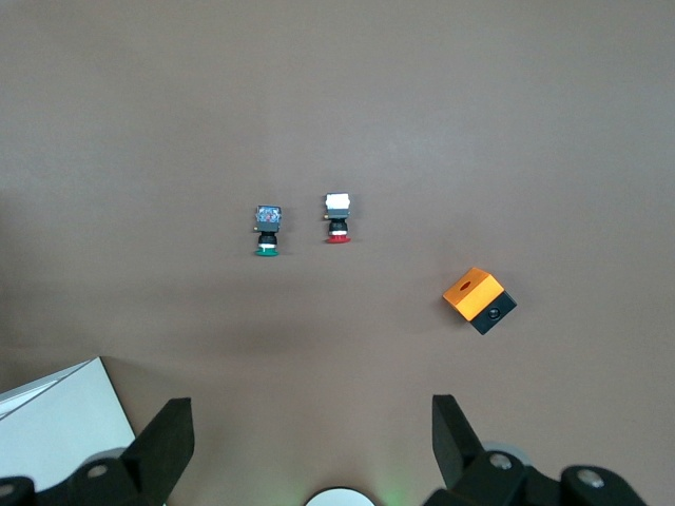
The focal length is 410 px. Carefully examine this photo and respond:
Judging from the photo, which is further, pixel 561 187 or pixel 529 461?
pixel 529 461

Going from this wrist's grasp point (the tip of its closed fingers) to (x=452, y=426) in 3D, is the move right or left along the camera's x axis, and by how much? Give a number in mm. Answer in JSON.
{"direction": "right", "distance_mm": 46}

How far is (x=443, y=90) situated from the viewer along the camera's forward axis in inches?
25.43

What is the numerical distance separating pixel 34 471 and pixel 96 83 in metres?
0.551

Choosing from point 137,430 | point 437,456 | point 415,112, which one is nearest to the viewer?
point 437,456

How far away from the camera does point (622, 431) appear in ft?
2.388

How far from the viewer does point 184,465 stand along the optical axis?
143 millimetres

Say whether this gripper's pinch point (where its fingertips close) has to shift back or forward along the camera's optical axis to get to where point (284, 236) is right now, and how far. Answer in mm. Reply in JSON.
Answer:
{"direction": "forward", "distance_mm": 507}

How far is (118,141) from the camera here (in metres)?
0.647

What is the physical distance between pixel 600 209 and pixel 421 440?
501mm

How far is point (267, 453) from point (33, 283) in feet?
1.608

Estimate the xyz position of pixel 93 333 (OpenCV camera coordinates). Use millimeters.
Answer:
(-415, 133, 682)

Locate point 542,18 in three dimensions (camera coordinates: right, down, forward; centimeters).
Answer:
(31.8, -37.1, 63.4)

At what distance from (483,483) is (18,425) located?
59.9 centimetres

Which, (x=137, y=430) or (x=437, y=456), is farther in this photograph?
(x=137, y=430)

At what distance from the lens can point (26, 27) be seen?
24.46 inches

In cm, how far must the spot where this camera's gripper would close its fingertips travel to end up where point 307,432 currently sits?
60.9

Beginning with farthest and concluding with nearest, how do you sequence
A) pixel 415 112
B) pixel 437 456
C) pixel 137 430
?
1. pixel 137 430
2. pixel 415 112
3. pixel 437 456

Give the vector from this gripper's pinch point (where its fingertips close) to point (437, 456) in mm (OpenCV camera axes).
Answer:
(47, 15, -13)

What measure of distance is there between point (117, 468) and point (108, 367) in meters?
0.687

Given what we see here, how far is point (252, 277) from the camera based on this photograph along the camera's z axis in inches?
26.67

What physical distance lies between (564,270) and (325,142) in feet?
1.493

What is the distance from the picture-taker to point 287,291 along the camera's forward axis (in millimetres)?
682

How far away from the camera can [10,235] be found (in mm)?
660

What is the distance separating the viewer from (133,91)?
25.08 inches

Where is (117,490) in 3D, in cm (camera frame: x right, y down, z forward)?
(-5.3, 5.7, 9.7)

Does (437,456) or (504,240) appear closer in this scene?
(437,456)
